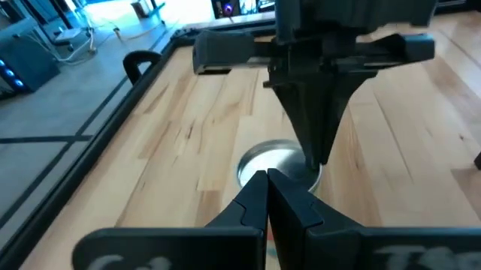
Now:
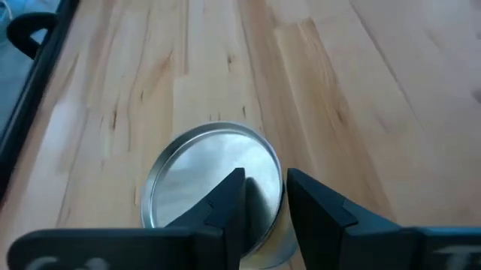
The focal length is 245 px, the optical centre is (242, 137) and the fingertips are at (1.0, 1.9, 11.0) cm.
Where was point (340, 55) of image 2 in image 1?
[363, 129]
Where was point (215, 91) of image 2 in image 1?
[270, 130]
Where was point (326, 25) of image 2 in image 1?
[357, 107]
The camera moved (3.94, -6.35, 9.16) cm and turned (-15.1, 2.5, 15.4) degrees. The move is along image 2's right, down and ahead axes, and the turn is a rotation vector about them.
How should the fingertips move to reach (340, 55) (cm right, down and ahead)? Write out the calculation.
In image 1: (363, 129)
Lens distortion: small
Corrected for the turn = (363, 129) rotated by (15.1, -2.5, -15.4) degrees = (341, 31)
Shift in y = 31 - 55 = -24 px
Pixels from centre = 31 - 137 = -106 px
Depth = (focal length * move down - pixels from centre * move ahead) / shift = (245 * (-6.35) - (-106) * 9.16) / (-24) = (-1555.75 - (-970.96)) / (-24) = -584.79 / (-24) = 24.4 cm
Right of the camera = (x - centre x) * depth / focal length = (340 - 242) * 24.4 / 245 = 9.8 cm
Down from the camera = (y - centre y) * depth / focal length = (55 - 137) * 24.4 / 245 = -8.2 cm
Offset = (right, down, depth) - fingertips = (9.8, -8.2, 24.4) - (1.0, 1.9, 11.0) = (8.8, -10.1, 13.4) cm
If I closed now, would that point be between the fingertips? no
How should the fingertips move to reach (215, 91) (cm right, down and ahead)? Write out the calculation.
In image 1: (270, 130)
Lens distortion: small
Corrected for the turn = (270, 130) rotated by (15.1, -2.5, -15.4) degrees = (248, 58)
Shift in x = 248 - 215 = 33 px
Pixels from centre = 248 - 242 = 6 px
Depth = (focal length * move right - pixels from centre * move ahead) / shift = (245 * 3.94 - 6 * 9.16) / 33 = (965.3 - 54.96) / 33 = 910.34 / 33 = 27.6 cm
Right of the camera = (x - centre x) * depth / focal length = (215 - 242) * 27.6 / 245 = -3.0 cm
Down from the camera = (y - centre y) * depth / focal length = (91 - 137) * 27.6 / 245 = -5.2 cm
Offset = (right, down, depth) - fingertips = (-3.0, -5.2, 27.6) - (1.0, 1.9, 11.0) = (-4.0, -7.1, 16.6) cm
If I closed now, would that point be between the fingertips? no
